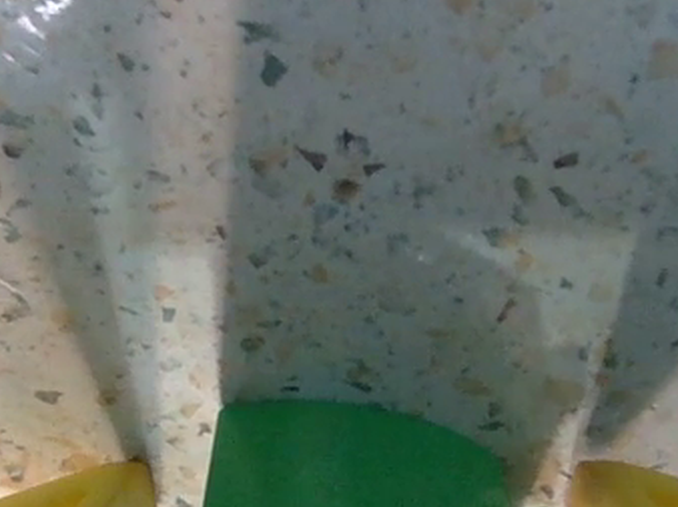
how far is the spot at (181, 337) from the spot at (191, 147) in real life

The spot at (191, 147) and the spot at (181, 337) sit about 2.2 cm from each other.

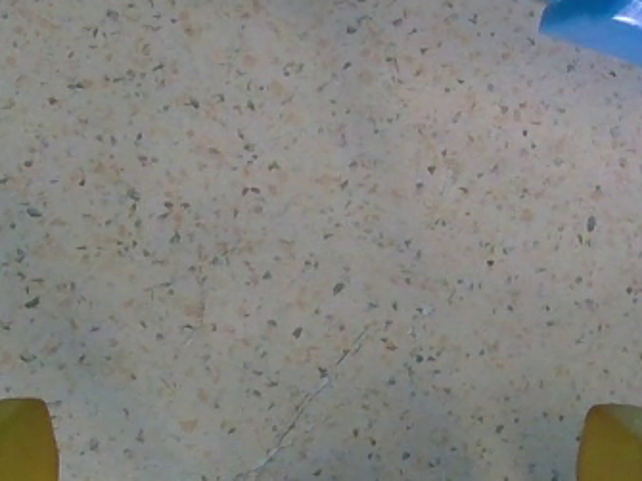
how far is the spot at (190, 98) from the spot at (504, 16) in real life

The spot at (504, 16) and the spot at (190, 98) sit about 10.9 cm from each other.

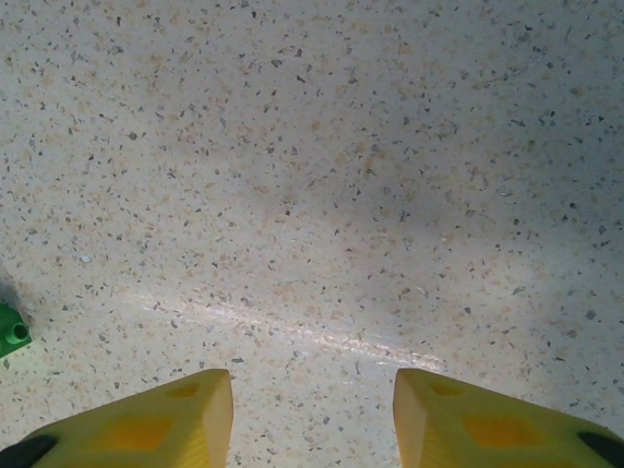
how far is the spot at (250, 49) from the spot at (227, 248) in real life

The spot at (227, 248) and the spot at (250, 49) sit about 8.3 cm from each other.

